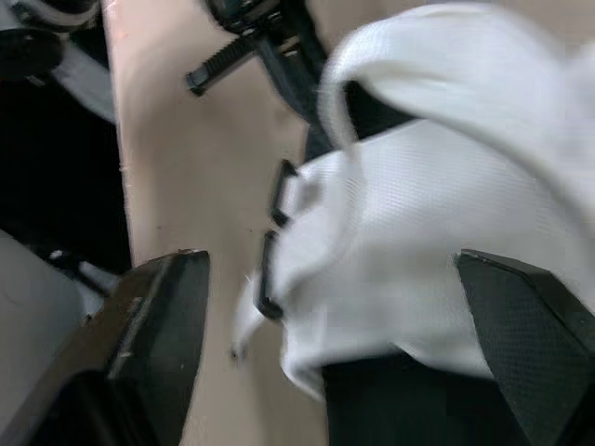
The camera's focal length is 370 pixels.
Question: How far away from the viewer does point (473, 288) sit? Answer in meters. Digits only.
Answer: 0.095

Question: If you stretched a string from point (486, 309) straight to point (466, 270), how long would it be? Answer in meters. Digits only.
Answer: 0.013

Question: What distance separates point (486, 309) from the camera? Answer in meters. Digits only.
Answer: 0.089

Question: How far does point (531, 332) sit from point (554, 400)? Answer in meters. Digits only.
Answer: 0.012

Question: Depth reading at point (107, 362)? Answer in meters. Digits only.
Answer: 0.055

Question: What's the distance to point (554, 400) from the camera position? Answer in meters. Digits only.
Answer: 0.065

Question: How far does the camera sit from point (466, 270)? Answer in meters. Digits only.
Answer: 0.098

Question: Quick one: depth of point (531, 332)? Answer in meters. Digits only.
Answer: 0.072

